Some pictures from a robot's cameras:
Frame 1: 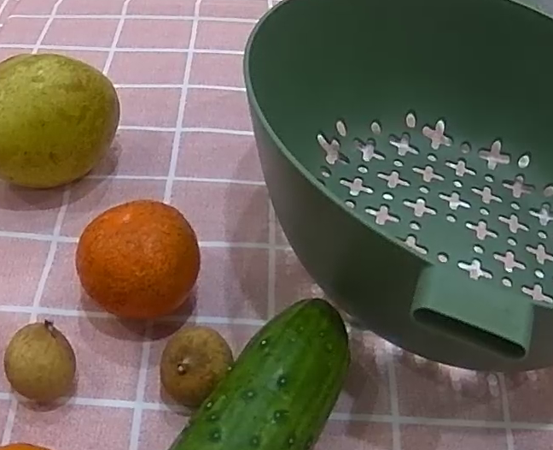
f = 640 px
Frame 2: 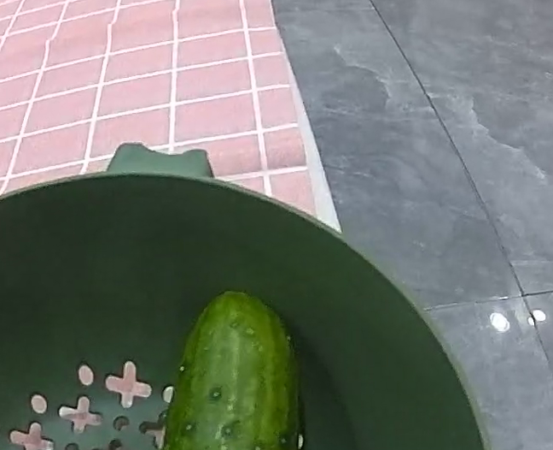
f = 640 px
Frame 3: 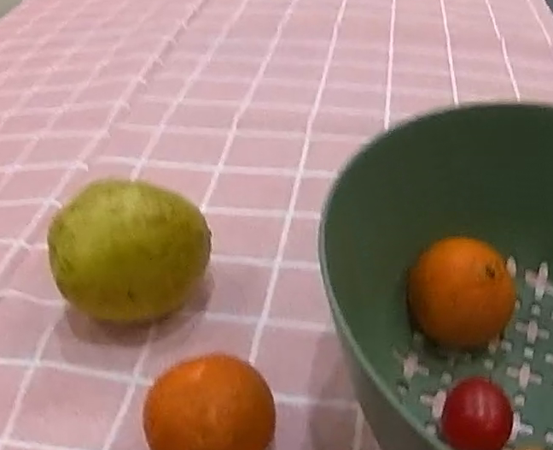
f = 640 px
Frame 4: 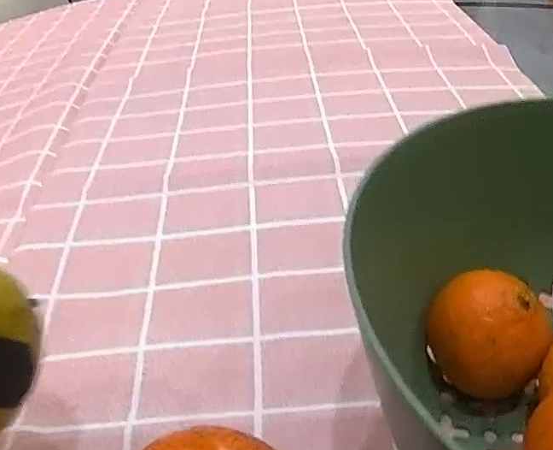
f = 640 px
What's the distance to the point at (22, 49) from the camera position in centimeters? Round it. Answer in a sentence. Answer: It's 66 cm away.
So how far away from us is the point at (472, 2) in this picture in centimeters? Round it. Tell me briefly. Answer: Close to 204 cm.
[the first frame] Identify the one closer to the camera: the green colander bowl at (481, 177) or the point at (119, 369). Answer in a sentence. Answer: The point at (119, 369) is closer to the camera.
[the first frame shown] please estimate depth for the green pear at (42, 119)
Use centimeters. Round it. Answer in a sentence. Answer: The depth is 25 cm.
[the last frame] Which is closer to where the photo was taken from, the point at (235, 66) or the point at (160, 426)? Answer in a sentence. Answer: The point at (160, 426) is nearer.
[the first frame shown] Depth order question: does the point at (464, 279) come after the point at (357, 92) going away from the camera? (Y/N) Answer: N
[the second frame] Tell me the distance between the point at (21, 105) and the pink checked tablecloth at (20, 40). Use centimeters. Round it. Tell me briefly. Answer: roughly 10 cm
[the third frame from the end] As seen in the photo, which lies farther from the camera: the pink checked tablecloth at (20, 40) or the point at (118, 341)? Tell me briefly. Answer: The pink checked tablecloth at (20, 40).
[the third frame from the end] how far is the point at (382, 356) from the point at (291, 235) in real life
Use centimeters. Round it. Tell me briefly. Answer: Just about 4 cm.
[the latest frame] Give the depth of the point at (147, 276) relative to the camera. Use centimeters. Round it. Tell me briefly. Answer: Somewhere near 29 cm.
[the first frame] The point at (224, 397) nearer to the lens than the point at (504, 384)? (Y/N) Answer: Y
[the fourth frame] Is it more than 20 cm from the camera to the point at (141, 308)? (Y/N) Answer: Y
